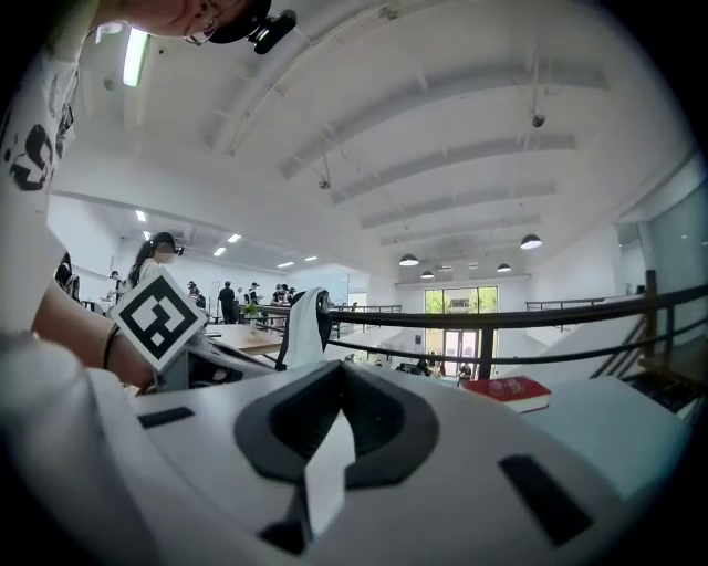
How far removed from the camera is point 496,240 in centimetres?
429.7

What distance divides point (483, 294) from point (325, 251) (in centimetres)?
548.2

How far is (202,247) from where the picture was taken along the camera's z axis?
447.4cm

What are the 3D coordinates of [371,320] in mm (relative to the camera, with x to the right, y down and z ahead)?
(167, 239, 1003)

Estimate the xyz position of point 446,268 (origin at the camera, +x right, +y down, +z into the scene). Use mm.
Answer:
(3705, -471, 5487)

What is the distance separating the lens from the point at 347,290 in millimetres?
5506

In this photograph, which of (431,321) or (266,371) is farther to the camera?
(431,321)

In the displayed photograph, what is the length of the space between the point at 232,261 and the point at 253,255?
0.78 m

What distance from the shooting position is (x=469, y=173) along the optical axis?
259.2 cm

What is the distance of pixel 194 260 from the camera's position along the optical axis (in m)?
4.28

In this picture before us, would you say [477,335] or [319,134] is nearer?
[319,134]

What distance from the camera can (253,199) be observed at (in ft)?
8.77

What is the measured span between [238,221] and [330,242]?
217.4 centimetres

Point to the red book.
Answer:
(510, 390)

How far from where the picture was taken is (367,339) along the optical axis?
5405 millimetres

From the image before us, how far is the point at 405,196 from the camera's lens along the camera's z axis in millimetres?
3698

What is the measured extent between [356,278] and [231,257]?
4363mm
